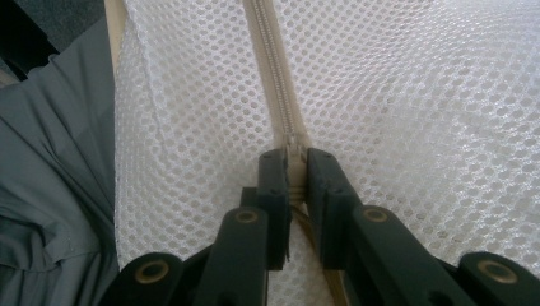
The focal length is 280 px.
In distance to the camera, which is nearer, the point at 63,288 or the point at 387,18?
the point at 387,18

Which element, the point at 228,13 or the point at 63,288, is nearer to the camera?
the point at 228,13

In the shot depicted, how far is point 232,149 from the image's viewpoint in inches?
3.76

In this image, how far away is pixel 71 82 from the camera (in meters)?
0.221

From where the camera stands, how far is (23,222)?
204 mm

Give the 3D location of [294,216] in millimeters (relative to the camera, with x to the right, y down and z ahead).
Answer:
(9, 22, 94)

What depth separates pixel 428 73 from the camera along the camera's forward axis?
4.18 inches

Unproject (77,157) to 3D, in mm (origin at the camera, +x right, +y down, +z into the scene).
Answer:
(-149, 4, 212)

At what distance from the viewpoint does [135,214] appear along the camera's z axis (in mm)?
90

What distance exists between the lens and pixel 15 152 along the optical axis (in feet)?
0.676

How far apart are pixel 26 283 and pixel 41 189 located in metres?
0.068

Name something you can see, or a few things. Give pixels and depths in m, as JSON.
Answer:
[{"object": "beige zipper", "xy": [278, 77], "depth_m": 0.104}]

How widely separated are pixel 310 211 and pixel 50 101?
23.5cm

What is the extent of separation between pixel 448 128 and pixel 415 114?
0.057 feet

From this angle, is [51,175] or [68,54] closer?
[51,175]

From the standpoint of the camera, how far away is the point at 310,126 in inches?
4.10

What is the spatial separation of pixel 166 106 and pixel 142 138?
1.3cm

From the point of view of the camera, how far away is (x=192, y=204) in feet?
0.291
